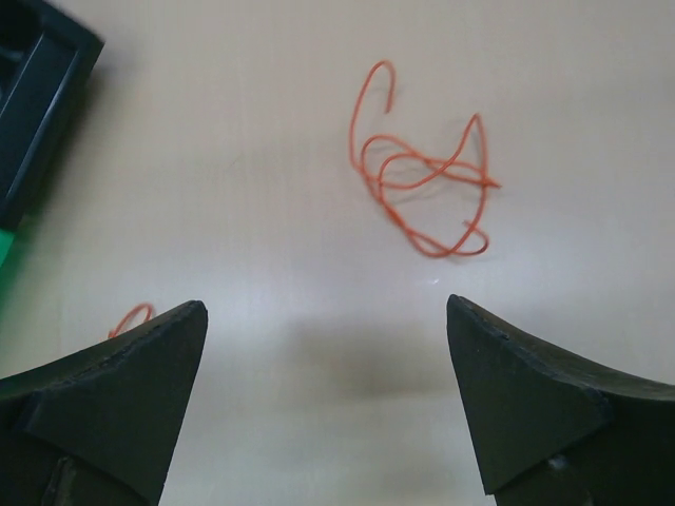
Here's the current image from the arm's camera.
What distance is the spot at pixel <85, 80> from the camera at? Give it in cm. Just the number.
23.5

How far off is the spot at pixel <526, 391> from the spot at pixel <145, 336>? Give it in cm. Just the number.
9.1

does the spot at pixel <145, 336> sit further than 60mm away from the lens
yes

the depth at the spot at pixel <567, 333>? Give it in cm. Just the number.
20.9

